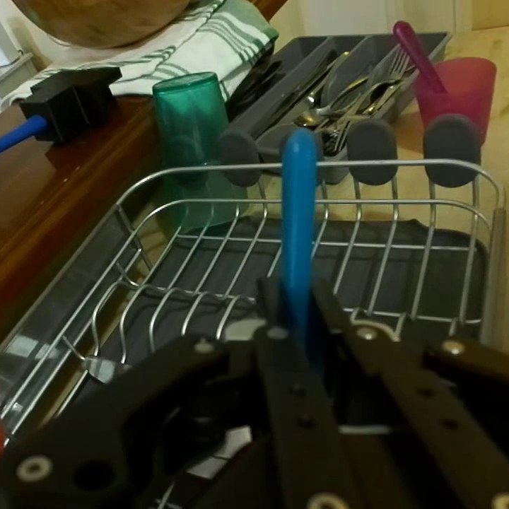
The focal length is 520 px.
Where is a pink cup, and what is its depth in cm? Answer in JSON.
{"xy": [465, 73], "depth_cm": 53.5}
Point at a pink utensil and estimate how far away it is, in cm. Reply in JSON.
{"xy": [403, 30], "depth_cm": 54.6}
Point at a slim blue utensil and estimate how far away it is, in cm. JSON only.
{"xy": [299, 156], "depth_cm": 14.3}
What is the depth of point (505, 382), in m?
0.11
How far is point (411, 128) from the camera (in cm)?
63.6
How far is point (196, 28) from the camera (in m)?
0.64
